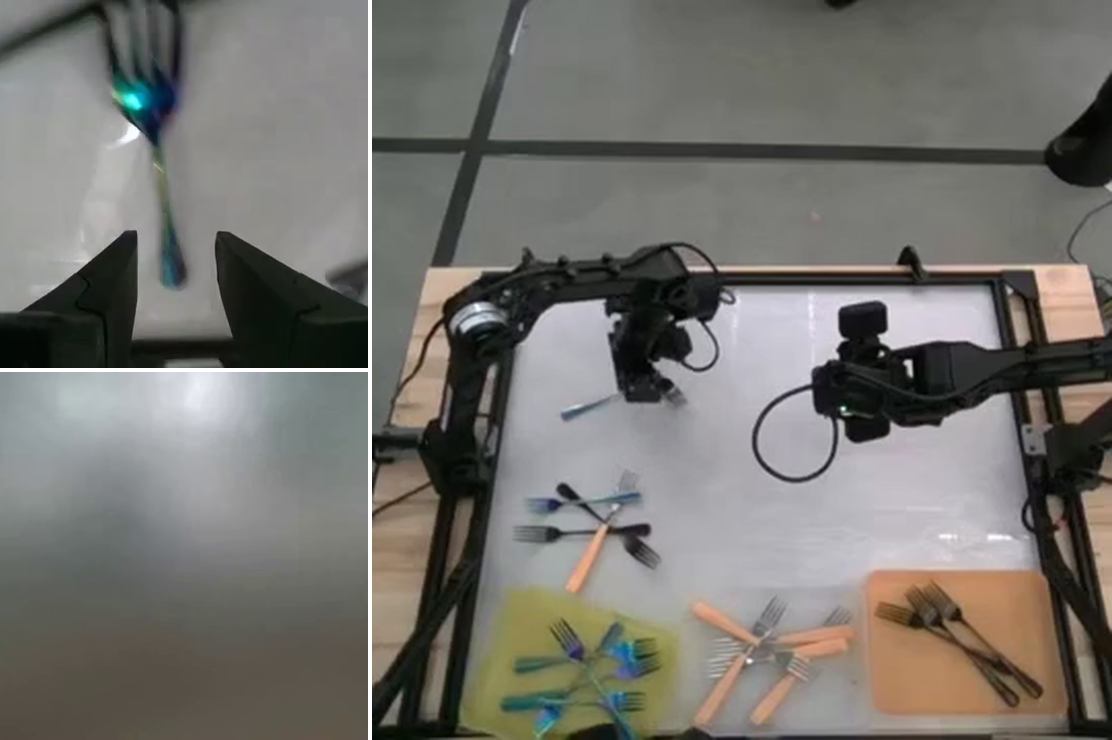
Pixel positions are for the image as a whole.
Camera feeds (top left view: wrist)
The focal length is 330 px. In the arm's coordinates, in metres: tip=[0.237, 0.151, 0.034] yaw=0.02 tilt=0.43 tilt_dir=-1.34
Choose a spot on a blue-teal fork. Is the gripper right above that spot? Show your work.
Blue-teal fork: pixel (156, 153)
Going straight down, the gripper lands at: (163, 167)
Error right in the picture: about -0.003 m
Error up in the picture: about 0.007 m
Picture right, in the arm's axes = (cos(yaw), sin(yaw)) = (cos(0.02), sin(0.02)) = (1.000, 0.020)
Picture up, in the arm's axes = (-sin(yaw), cos(yaw)) = (-0.020, 1.000)
Move = error right * picture right + error up * picture up = -0.003 * (1.000, 0.020) + 0.007 * (-0.020, 1.000) = (-0.003, 0.007) m
Target = tip + move = (0.237, 0.151) + (-0.003, 0.007) = (0.234, 0.158) m
Distance to move = sqrt((-0.003)^2 + 0.007^2) = 0.008 m
Lined up (within 0.02 m)? 0.008 < 0.02, so yes
